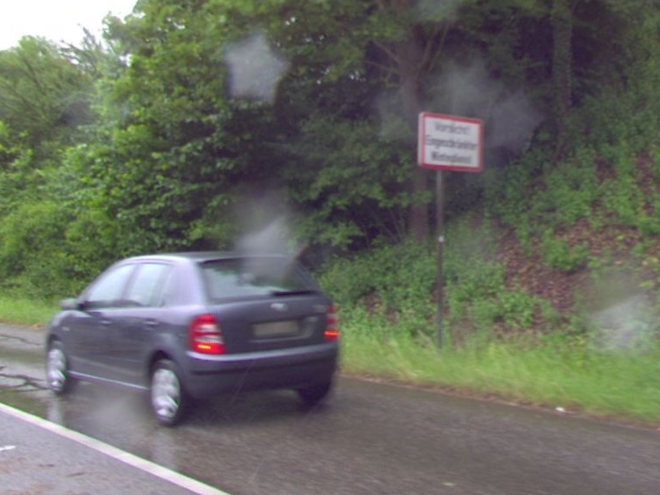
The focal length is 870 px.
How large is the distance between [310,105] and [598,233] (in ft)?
27.1

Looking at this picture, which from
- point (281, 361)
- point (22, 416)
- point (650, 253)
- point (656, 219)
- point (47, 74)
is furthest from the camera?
point (47, 74)

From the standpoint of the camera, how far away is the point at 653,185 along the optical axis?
43.2ft

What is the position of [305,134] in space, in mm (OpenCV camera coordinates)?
(-381, -1964, 15767)

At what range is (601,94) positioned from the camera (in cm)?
1975

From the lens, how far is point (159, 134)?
55.3ft

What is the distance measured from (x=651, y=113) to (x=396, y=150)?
549 cm

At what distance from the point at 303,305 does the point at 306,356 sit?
1.29 metres

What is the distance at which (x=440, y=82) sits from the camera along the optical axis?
18.6 meters

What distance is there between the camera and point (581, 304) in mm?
11368

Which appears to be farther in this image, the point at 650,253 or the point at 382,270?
the point at 382,270

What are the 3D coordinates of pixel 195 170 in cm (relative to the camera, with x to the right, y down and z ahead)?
(-232, -134, 1599)

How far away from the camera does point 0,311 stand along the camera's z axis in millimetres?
20496

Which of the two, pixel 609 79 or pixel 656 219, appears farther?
pixel 609 79

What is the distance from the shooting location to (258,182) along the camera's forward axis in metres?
16.8

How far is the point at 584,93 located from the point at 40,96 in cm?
1520

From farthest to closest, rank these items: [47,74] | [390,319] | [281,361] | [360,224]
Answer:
[47,74]
[360,224]
[390,319]
[281,361]

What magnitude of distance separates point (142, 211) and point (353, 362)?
10.9 m

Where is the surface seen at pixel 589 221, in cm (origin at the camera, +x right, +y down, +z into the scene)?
(420, -41, 1355)

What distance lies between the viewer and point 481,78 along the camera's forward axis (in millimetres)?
16837

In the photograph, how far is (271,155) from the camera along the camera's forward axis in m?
16.3

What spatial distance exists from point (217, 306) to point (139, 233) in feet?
36.9

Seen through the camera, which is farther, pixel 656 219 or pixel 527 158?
pixel 527 158
